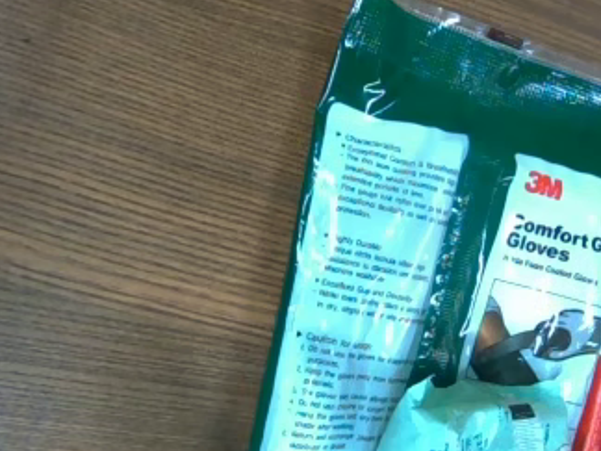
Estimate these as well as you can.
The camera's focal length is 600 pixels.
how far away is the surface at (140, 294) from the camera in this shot 19.7 cm
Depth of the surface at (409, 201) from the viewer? 20.4 cm
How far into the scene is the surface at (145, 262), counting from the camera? 19.7 cm
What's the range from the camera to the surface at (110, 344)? 19.6 cm
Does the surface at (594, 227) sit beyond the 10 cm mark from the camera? yep
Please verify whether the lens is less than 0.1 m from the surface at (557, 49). nope
